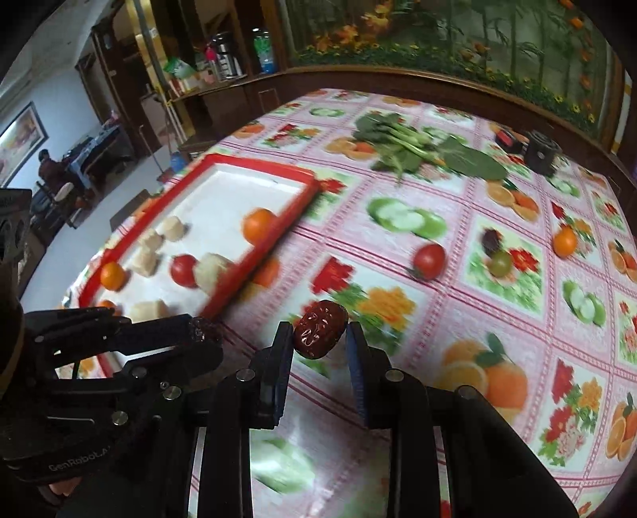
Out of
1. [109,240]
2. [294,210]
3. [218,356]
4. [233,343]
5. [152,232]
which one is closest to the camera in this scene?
[218,356]

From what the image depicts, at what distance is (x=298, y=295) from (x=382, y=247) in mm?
88

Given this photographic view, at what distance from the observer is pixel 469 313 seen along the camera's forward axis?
0.553 feet

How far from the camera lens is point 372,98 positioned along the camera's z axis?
0.45m

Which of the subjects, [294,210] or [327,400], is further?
[294,210]

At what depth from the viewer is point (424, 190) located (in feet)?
0.84

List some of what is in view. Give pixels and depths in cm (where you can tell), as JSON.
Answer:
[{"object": "wooden rail", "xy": [438, 86], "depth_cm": 76.5}, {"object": "tomato", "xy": [429, 258], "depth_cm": 17.5}, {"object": "orange", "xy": [564, 241]}, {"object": "dark date", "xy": [490, 238], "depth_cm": 18.9}, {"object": "green fruit", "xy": [500, 262], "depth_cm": 17.0}, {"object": "red date", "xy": [319, 329], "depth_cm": 11.0}]

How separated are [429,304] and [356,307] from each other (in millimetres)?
60

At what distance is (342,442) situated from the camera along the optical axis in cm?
13.2

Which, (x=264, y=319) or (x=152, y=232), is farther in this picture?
(x=152, y=232)

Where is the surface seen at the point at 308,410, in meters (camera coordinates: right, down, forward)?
(-0.006, 0.100, 0.149)

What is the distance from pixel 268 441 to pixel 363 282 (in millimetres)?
145

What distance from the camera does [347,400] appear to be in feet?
0.49

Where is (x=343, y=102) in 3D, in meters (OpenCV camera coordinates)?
(0.061, -0.365, 0.459)

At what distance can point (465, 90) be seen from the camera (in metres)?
0.71

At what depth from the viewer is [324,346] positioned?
0.358ft

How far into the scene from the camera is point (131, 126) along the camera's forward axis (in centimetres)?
227.9

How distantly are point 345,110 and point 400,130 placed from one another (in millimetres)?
169
